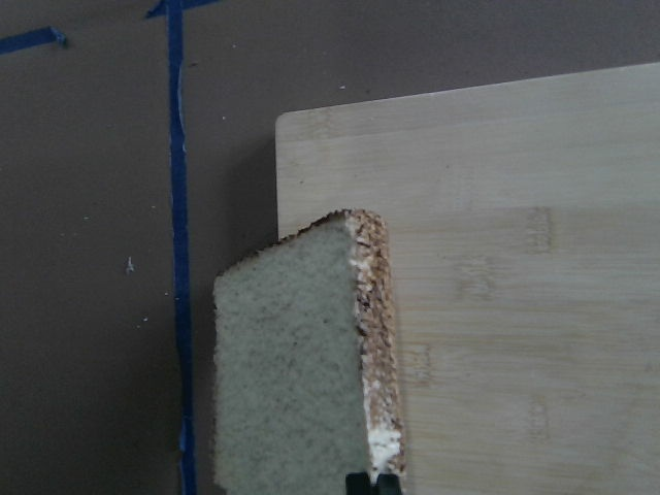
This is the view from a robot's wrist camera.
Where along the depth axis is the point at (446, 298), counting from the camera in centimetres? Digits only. 20.4
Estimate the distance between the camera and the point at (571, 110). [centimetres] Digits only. 19.8
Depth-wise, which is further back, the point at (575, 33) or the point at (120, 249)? point at (120, 249)
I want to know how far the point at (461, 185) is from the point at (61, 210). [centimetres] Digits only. 23.2
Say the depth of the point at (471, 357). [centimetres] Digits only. 20.2
